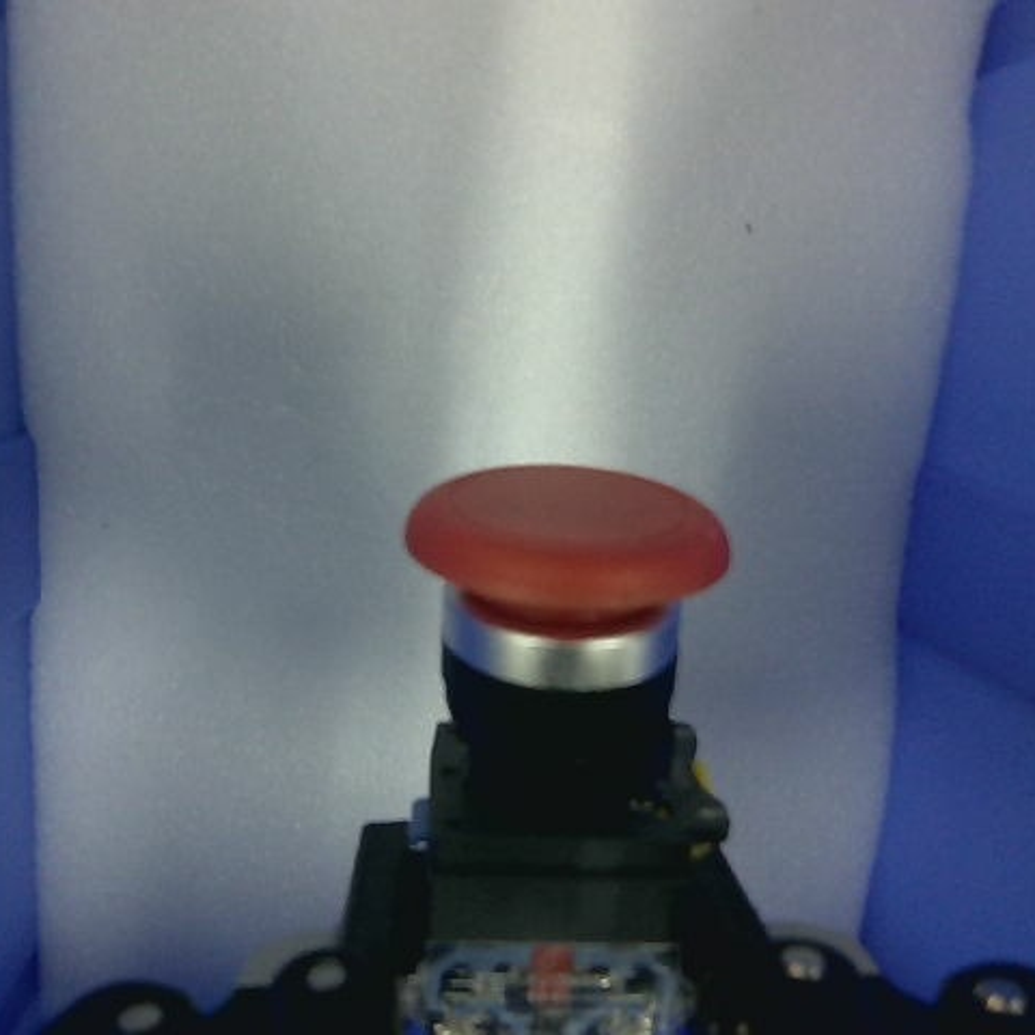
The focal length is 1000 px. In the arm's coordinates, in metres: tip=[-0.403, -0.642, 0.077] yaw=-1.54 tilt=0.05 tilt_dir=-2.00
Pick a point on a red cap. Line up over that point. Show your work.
Red cap: at (581, 550)
Where the gripper would land: (533, 878)
Offset right in the picture ≈ 0.003 m
Offset up in the picture ≈ 0.059 m
Picture right, in the arm's axes = (cos(yaw), sin(yaw)) = (cos(-1.54), sin(-1.54)) = (0.031, -1.000)
Picture up, in the arm's axes = (-sin(yaw), cos(yaw)) = (1.000, 0.031)
Move = offset right * picture right + offset up * picture up = 0.003 * (0.031, -1.000) + 0.059 * (1.000, 0.031) = (0.059, -0.001) m
Goal = tip + move = (-0.403, -0.642) + (0.059, -0.001) = (-0.344, -0.643) m
Length of the move = sqrt(0.059^2 + (-0.001)^2) = 0.059 m
Lined up before moving (within 0.02 m)? 0.059 >= 0.02, so no
